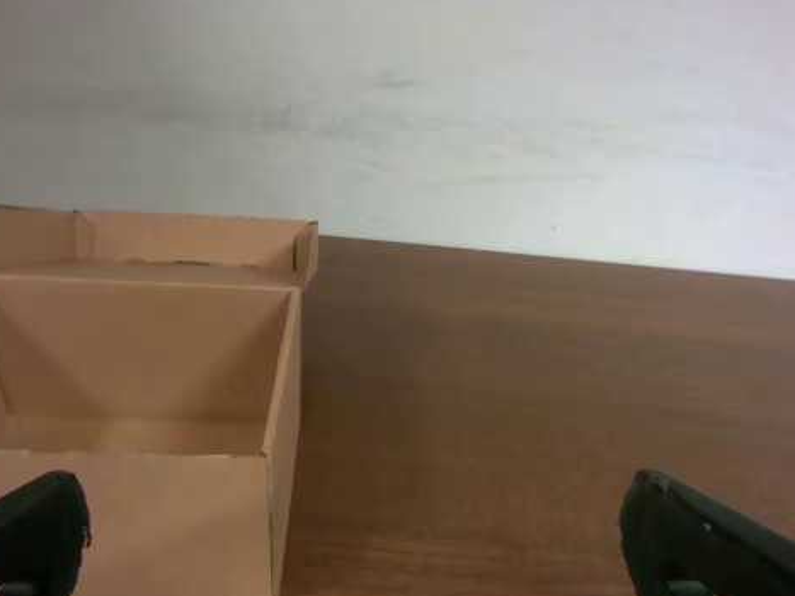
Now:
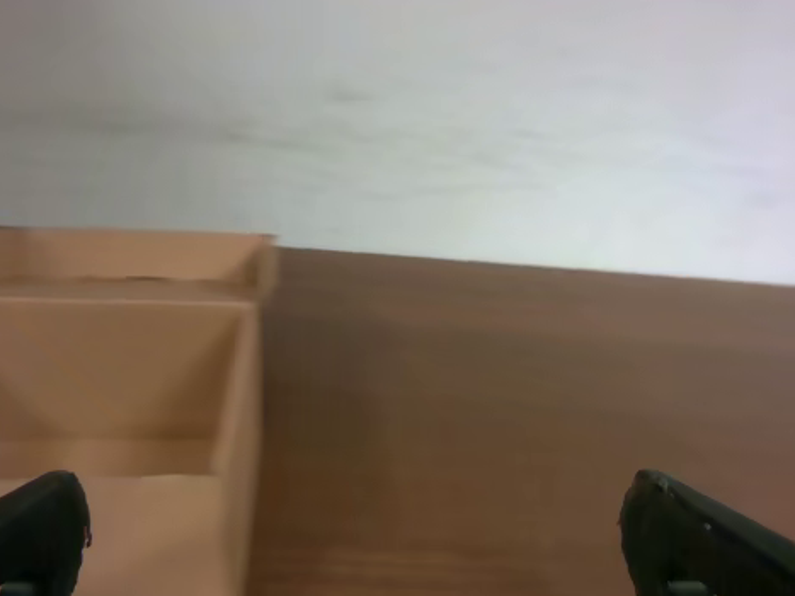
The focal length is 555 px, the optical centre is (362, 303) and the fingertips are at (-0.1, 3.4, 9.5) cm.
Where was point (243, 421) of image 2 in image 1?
[284, 406]
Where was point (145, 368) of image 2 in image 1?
[191, 351]
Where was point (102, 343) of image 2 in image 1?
[151, 324]
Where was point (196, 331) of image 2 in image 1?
[241, 315]
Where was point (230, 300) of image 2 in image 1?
[275, 285]
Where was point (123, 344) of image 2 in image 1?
[170, 326]
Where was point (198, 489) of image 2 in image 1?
[239, 471]
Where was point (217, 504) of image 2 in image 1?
[259, 487]
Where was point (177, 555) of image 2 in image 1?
[222, 535]
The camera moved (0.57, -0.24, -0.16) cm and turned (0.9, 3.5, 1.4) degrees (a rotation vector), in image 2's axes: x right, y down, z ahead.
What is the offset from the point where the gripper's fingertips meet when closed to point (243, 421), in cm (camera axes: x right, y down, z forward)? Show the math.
Same point in image 1: (284, 406)
Lens distortion: small
Corrected for the turn = (284, 406) rotated by (-0.9, -3.5, -1.4) degrees = (251, 418)
Shift in x = 251 - 243 = 8 px, too small to triangulate
Depth ≈ 27.0 cm
Right of the camera = (x - centre x) * depth / focal length = (243 - 362) * 27.0 / 555 = -5.8 cm
Down from the camera = (y - centre y) * depth / focal length = (421 - 303) * 27.0 / 555 = 5.7 cm
From the fingertips = (right, down, depth) - fingertips = (-5.8, 5.7, 27.0) - (-0.1, 3.4, 9.5) = (-5.7, 2.3, 17.5) cm
If I closed now, would that point be between the fingertips? no
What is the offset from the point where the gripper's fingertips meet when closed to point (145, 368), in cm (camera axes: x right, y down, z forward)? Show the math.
Same point in image 1: (191, 351)
Lens distortion: small
Corrected for the turn = (191, 351) rotated by (-0.9, -3.5, -1.4) degrees = (154, 366)
Shift in x = 154 - 145 = 9 px, too small to triangulate
Depth ≈ 32.9 cm
Right of the camera = (x - centre x) * depth / focal length = (145 - 362) * 32.9 / 555 = -12.9 cm
Down from the camera = (y - centre y) * depth / focal length = (368 - 303) * 32.9 / 555 = 3.9 cm
From the fingertips = (right, down, depth) - fingertips = (-12.9, 3.9, 32.9) - (-0.1, 3.4, 9.5) = (-12.8, 0.5, 23.4) cm
If I closed now, would that point be between the fingertips? no
